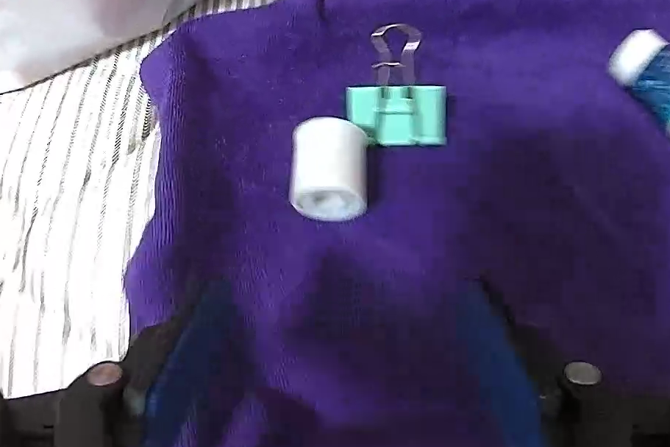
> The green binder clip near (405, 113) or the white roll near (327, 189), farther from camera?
the green binder clip
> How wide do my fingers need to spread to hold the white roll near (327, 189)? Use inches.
about 1.1 inches
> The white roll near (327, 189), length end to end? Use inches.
about 1.7 inches
